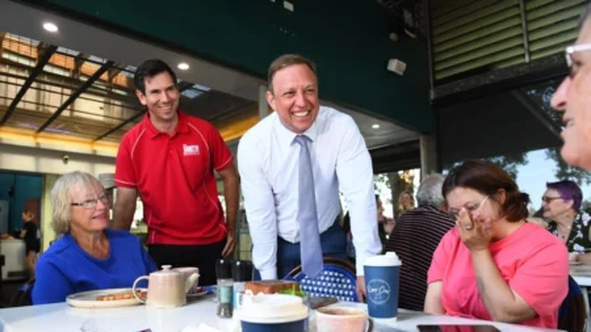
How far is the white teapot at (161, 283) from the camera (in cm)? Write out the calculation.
Edge pixels: (133, 282), (191, 288)
True size ≈ 16.6 cm
Size in pixels = sqrt((191 - 133)^2 + (288 - 282)^2) = 58 px
Focal length ≈ 460 px
Distance from the camera = focal length * true size / size in pixels = 460 * 16.6 / 58 = 131.7 cm
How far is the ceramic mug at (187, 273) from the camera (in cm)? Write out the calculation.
Edge pixels: (178, 267), (195, 290)
True size ≈ 9.3 cm
Size in pixels = sqrt((195 - 178)^2 + (290 - 267)^2) = 29 px
Distance from the camera = focal length * true size / size in pixels = 460 * 9.3 / 29 = 147.5 cm
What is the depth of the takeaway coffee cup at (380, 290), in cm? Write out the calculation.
Edge pixels: (386, 251), (386, 320)
True size ≈ 15.8 cm
Size in pixels = 320 - 251 = 69 px
Distance from the camera = focal length * true size / size in pixels = 460 * 15.8 / 69 = 105.3 cm
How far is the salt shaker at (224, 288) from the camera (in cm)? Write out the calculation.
Edge pixels: (224, 258), (225, 318)
True size ≈ 15.1 cm
Size in pixels = sqrt((225 - 224)^2 + (318 - 258)^2) = 60 px
Distance from the camera = focal length * true size / size in pixels = 460 * 15.1 / 60 = 115.8 cm
